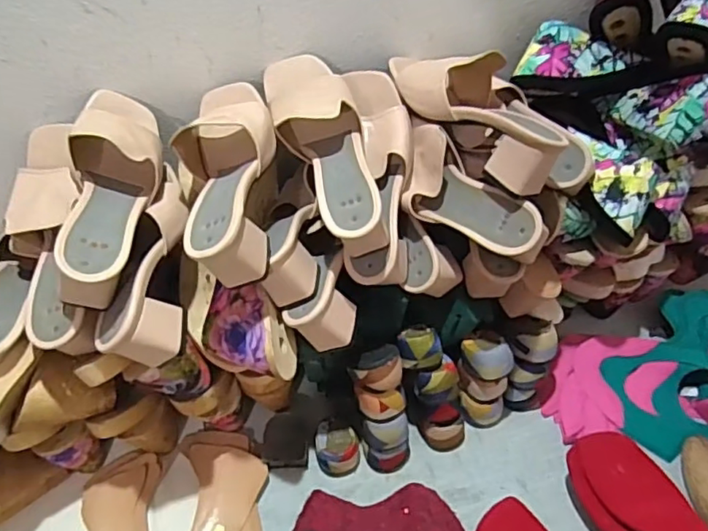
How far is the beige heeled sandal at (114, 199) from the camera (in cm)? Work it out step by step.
Opposite edges: (121, 94), (94, 309)
True span ≈ 20.5 cm
Apparent span = √((121 − 94)² + (309 − 94)²) = 217 px
Focal length ≈ 580 px
Depth = focal length × true span / apparent span = 580 × 20.5 / 217 = 54.8 cm
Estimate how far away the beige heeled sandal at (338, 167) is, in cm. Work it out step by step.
Opposite edges: (294, 57), (360, 256)
True span ≈ 21.7 cm
Apparent span = √((360 − 294)² + (256 − 57)²) = 210 px
Depth = focal length × true span / apparent span = 580 × 21.7 / 210 = 59.9 cm
